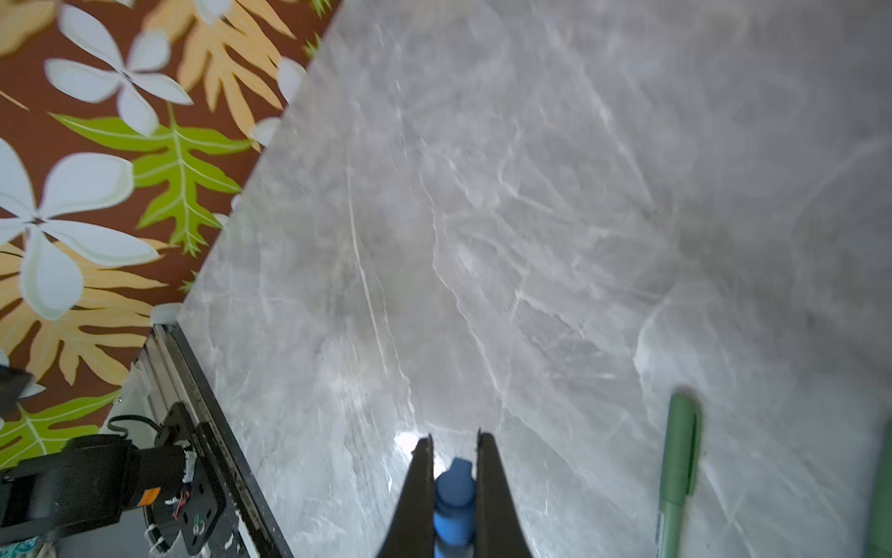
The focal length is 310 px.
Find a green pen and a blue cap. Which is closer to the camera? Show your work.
Green pen: at (683, 427), depth ≈ 19.4 cm
Blue cap: at (456, 487), depth ≈ 7.2 cm
Compare the depths: 7.2 < 19.4
Closer to the camera: blue cap
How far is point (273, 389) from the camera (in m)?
0.40
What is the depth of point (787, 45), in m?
0.23
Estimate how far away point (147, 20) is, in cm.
45.6
